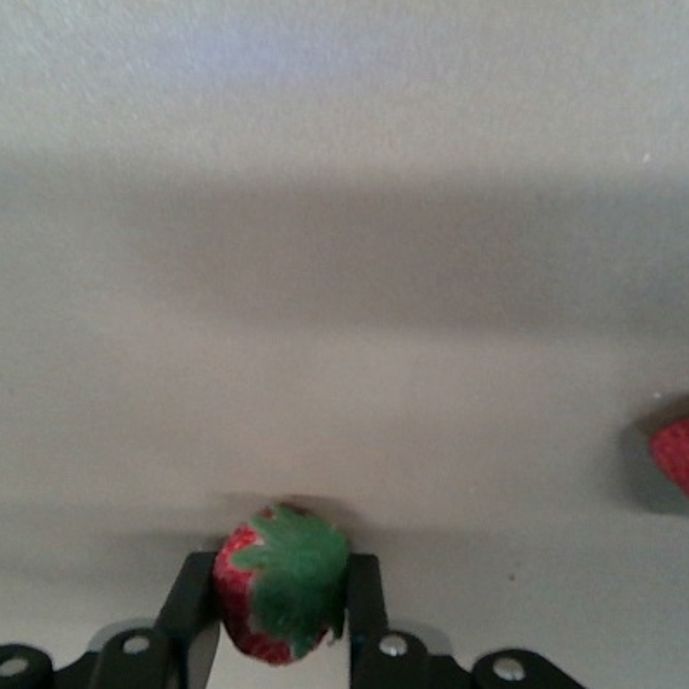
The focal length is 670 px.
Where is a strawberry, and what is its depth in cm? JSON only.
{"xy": [283, 591], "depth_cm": 14.0}
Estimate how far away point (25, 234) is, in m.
0.14
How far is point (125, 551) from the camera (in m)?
0.16
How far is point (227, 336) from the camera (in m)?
0.14
